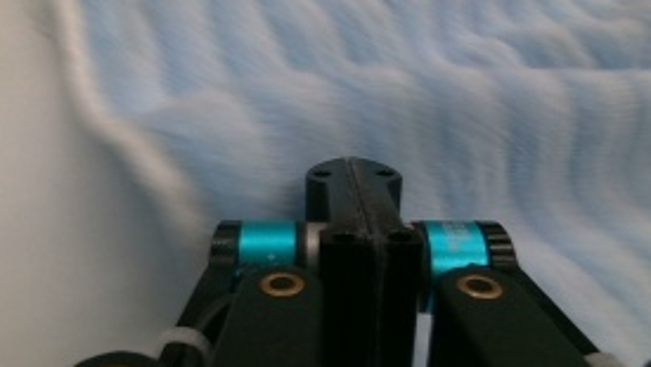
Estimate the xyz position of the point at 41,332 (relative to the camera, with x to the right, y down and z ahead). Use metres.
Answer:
(-0.057, 0.030, 0.101)

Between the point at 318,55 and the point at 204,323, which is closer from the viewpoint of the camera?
the point at 204,323

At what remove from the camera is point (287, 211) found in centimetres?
11.3

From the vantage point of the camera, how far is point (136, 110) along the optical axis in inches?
5.33

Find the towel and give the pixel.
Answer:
(507, 74)

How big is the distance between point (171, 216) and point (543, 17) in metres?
0.164

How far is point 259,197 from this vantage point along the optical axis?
0.112 metres

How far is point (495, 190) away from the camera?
0.451 ft

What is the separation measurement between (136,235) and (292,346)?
69 mm

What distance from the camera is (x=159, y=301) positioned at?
11.0cm

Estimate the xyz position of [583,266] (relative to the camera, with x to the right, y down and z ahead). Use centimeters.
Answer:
(6.2, 2.0, 12.6)

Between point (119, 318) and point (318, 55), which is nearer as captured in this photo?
point (119, 318)

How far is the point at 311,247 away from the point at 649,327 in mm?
82

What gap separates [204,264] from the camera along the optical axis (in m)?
0.106

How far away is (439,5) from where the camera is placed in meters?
0.190

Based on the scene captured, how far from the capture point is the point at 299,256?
8.4 centimetres

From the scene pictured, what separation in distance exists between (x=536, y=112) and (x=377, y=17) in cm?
6.5

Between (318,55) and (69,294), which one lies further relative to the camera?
(318,55)
